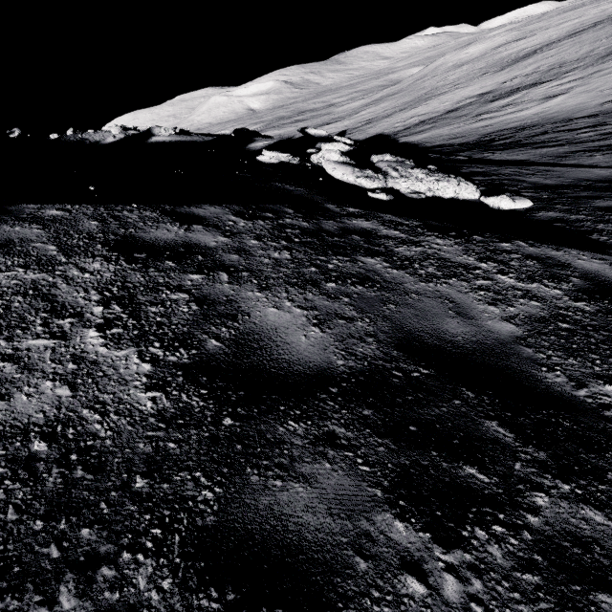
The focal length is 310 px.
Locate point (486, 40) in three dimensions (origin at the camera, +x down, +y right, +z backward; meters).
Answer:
(-50.81, 34.52, -58.59)

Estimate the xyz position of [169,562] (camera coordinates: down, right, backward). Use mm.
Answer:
(1096, -581, -1306)

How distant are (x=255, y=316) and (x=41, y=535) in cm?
181

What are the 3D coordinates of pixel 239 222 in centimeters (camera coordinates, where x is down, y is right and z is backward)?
(-120, -95, -439)

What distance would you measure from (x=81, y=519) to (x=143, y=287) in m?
1.94

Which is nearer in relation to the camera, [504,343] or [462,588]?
[462,588]

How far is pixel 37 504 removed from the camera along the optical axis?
4.79 feet

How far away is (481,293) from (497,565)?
107 inches

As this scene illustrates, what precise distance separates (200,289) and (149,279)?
0.52 m

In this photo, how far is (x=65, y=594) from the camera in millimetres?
1201

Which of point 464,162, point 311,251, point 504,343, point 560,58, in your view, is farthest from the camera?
point 560,58

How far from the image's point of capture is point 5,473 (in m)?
1.57

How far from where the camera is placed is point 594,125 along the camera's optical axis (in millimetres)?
14414

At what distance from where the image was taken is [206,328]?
256 centimetres

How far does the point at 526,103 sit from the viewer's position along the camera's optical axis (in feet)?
77.2

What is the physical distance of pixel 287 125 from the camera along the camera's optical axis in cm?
7806

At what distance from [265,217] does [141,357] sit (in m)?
3.02

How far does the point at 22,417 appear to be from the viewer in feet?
5.95

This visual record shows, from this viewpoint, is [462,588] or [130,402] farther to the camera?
[130,402]

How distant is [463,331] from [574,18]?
252 feet

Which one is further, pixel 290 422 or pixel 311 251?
pixel 311 251

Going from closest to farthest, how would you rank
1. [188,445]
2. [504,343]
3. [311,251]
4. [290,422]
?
[188,445], [290,422], [504,343], [311,251]

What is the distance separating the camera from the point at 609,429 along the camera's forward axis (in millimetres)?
2059
